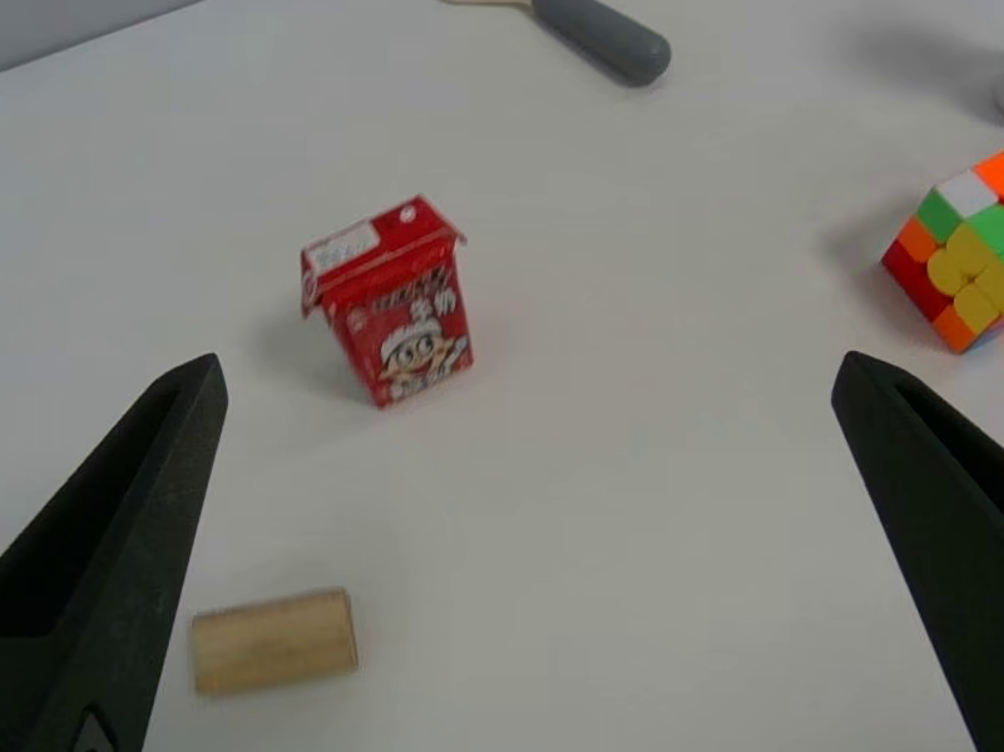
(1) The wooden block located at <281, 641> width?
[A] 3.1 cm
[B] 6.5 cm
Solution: A
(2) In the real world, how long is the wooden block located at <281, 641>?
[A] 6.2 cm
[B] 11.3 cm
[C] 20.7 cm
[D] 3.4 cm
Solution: A
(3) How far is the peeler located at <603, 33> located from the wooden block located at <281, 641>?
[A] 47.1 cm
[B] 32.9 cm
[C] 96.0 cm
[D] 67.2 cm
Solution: B
